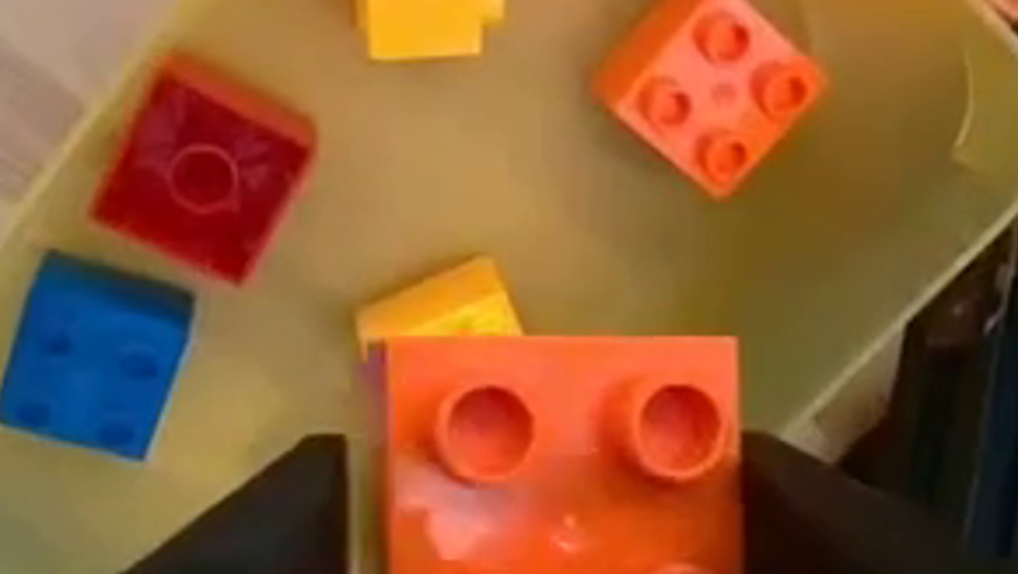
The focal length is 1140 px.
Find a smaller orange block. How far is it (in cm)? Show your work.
Pixel: (711, 78)
Edge pixels: (642, 23), (775, 143)
Size in pixels = √((775 − 642)² + (143 − 23)²) = 179 px
Physical size ≈ 3.4 cm
Depth = focal length × physical size / size in pixels = 1140 × 3.4 / 179 = 21.7 cm
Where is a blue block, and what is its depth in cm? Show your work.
Pixel: (92, 348)
Edge pixels: (70, 442), (121, 271)
Size in pixels = √((121 − 70)² + (442 − 271)²) = 178 px
Physical size ≈ 3.5 cm
Depth = focal length × physical size / size in pixels = 1140 × 3.5 / 178 = 22.4 cm
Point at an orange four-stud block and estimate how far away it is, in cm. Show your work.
Pixel: (554, 523)
Edge pixels: (385, 527), (741, 514)
Size in pixels = √((741 − 385)² + (527 − 514)²) = 356 px
Physical size ≈ 3.1 cm
Depth = focal length × physical size / size in pixels = 1140 × 3.1 / 356 = 9.9 cm
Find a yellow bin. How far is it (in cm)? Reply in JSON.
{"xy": [925, 64], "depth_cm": 20.7}
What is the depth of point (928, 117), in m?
0.209
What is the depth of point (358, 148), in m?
0.233
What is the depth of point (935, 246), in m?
0.195
